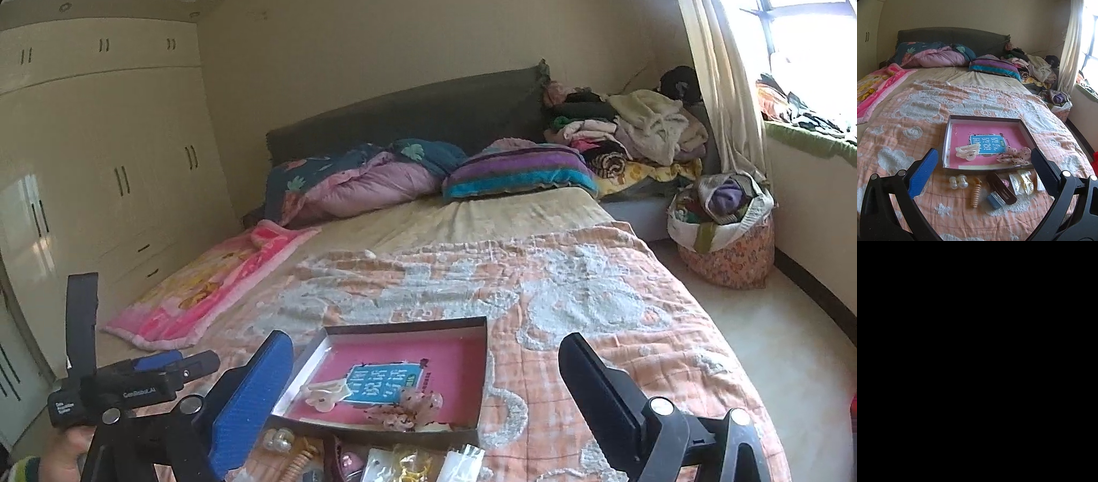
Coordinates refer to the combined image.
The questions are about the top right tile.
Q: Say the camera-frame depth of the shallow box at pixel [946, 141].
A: The shallow box at pixel [946, 141] sits about 34.4 cm away.
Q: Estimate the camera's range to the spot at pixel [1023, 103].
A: The depth is 71.9 cm.
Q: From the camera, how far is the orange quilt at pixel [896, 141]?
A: About 31.6 cm.
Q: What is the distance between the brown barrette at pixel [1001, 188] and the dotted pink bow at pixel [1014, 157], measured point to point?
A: About 11.4 cm, straight-line.
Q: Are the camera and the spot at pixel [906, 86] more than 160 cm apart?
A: No
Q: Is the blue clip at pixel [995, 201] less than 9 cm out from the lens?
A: No
